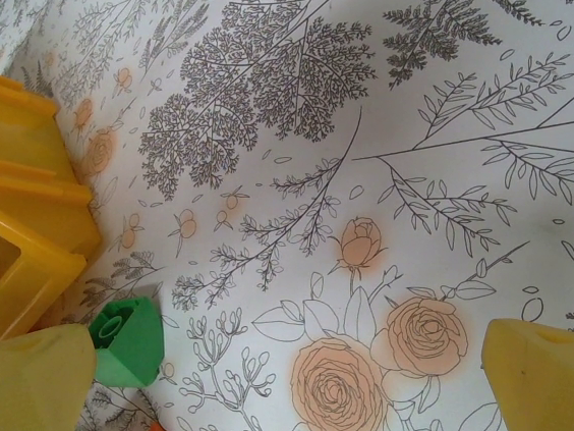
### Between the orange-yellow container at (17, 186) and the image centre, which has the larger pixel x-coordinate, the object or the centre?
The centre.

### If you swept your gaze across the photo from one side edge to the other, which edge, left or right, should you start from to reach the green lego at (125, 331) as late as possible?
Right.

